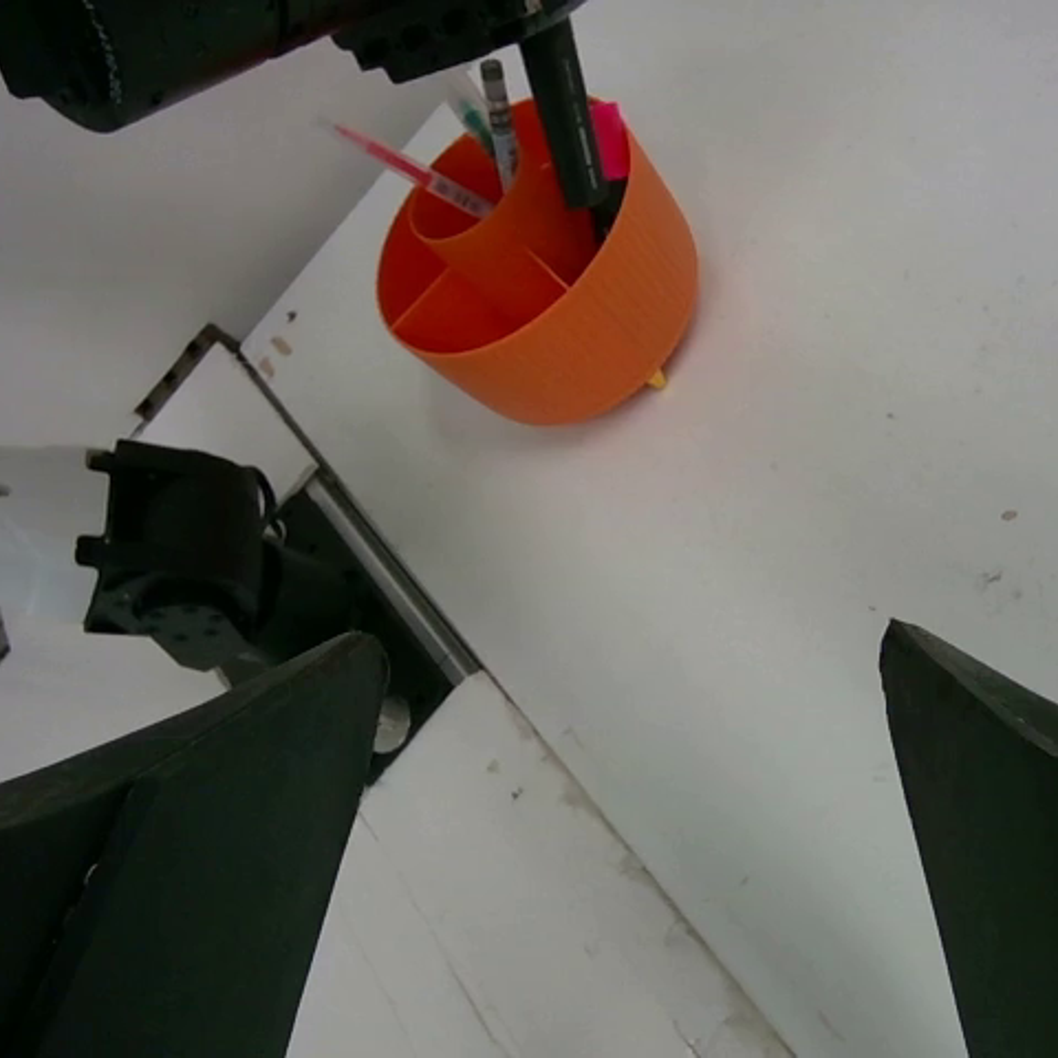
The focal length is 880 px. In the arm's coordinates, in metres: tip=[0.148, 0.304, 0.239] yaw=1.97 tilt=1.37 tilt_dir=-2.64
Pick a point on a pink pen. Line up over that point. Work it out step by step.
Pink pen: pixel (433, 181)
Where the gripper would land: (915, 822)
Gap right in the picture ≈ -0.148 m
Gap up in the picture ≈ 0.270 m
Picture right, in the arm's axes = (cos(yaw), sin(yaw)) = (cos(1.97), sin(1.97)) = (-0.389, 0.921)
Picture up, in the arm's axes = (-sin(yaw), cos(yaw)) = (-0.921, -0.389)
Move = gap right × picture right + gap up × picture up = -0.148 × (-0.389, 0.921) + 0.270 × (-0.921, -0.389) = (-0.191, -0.241) m
Target = tip + move = (0.148, 0.304) + (-0.191, -0.241) = (-0.043, 0.063) m
Length of the move = √((-0.191)² + (-0.241)²) = 0.308 m
Lined up to begin with (within 0.02 m)? 0.308 ≥ 0.02, so no
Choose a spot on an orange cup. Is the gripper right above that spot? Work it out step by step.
Orange cup: pixel (552, 329)
Where the gripper would land: (915, 822)
Gap right in the picture ≈ -0.106 m
Gap up in the picture ≈ 0.198 m
Picture right, in the arm's axes = (cos(yaw), sin(yaw)) = (cos(1.97), sin(1.97)) = (-0.389, 0.921)
Picture up, in the arm's axes = (-sin(yaw), cos(yaw)) = (-0.921, -0.389)
Move = gap right × picture right + gap up × picture up = -0.106 × (-0.389, 0.921) + 0.198 × (-0.921, -0.389) = (-0.141, -0.175) m
Target = tip + move = (0.148, 0.304) + (-0.141, -0.175) = (0.007, 0.129) m
Length of the move = √((-0.141)² + (-0.175)²) = 0.225 m
Lined up (within 0.02 m)? 0.225 ≥ 0.02, so no
